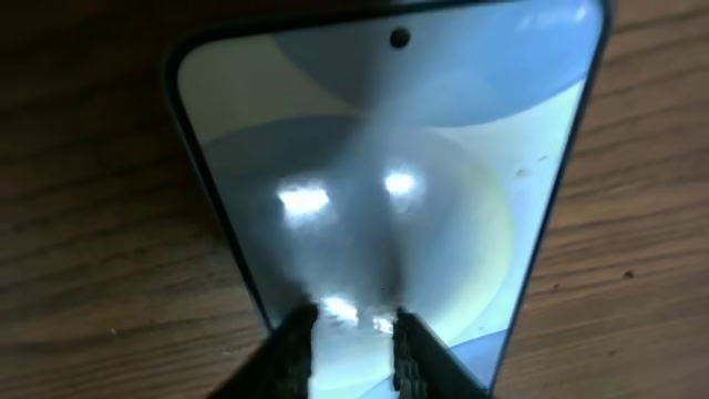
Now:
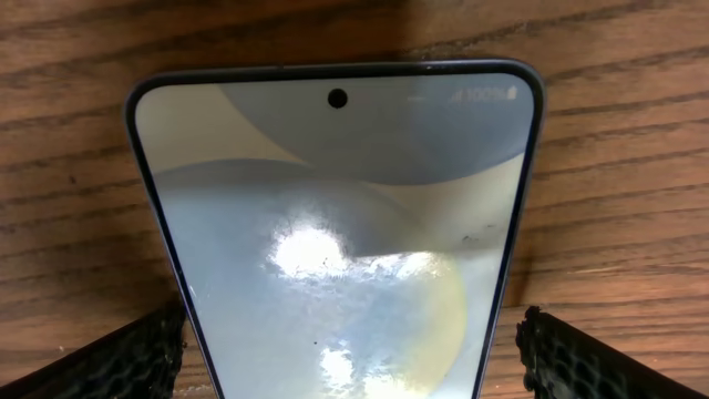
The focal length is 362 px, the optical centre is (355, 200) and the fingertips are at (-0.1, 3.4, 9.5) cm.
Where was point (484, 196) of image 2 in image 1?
[542, 128]
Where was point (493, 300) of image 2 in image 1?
[538, 228]
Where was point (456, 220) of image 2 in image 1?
[514, 155]
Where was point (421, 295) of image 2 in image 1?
[474, 233]
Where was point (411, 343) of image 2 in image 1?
[462, 277]
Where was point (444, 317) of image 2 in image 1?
[493, 251]
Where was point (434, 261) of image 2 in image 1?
[488, 198]
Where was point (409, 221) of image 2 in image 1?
[468, 162]
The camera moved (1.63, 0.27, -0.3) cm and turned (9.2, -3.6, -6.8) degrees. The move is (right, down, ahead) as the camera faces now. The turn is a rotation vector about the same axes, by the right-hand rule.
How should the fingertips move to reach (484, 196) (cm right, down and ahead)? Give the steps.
Match in image 1: (542, 128)
Lens distortion: small
Without the rotation = (542, 128) rotated by (-9.2, 3.6, 6.8) degrees = (573, 210)
Parallax in x = 573 − 484 = 89 px
Pixels from centre = 573 − 355 = 218 px
Depth = (focal length × move right − pixels from centre × move ahead) / parallax = (362 × 1.63 − 218 × (-0.3)) / 89 = (590.06 − (-65.4)) / 89 = 655.46 / 89 = 7.4 cm
Right of the camera = (x − centre x) × depth / focal length = (484 − 355) × 7.4 / 362 = 2.6 cm
Down from the camera = (y − centre y) × depth / focal length = (196 − 200) × 7.4 / 362 = -0.1 cm
Offset = (right, down, depth) − fingertips = (2.6, -0.1, 7.4) − (-0.1, 3.4, 9.5) = (2.7, -3.5, -2.1) cm
Between the fingers? no
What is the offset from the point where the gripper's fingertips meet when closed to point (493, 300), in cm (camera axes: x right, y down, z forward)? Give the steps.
Match in image 1: (538, 228)
Lens distortion: small
Without the rotation = (538, 228) rotated by (-9.2, 3.6, 6.8) degrees = (565, 314)
Parallax in x = 565 − 493 = 72 px
Pixels from centre = 565 − 355 = 210 px
Depth = (focal length × move right − pixels from centre × move ahead) / parallax = (362 × 1.63 − 210 × (-0.3)) / 72 = (590.06 − (-63)) / 72 = 653.06 / 72 = 9.1 cm
Right of the camera = (x − centre x) × depth / focal length = (493 − 355) × 9.1 / 362 = 3.5 cm
Down from the camera = (y − centre y) × depth / focal length = (300 − 200) × 9.1 / 362 = 2.5 cm
Offset = (right, down, depth) − fingertips = (3.5, 2.5, 9.1) − (-0.1, 3.4, 9.5) = (3.6, -0.9, -0.4) cm
Between the fingers? maybe
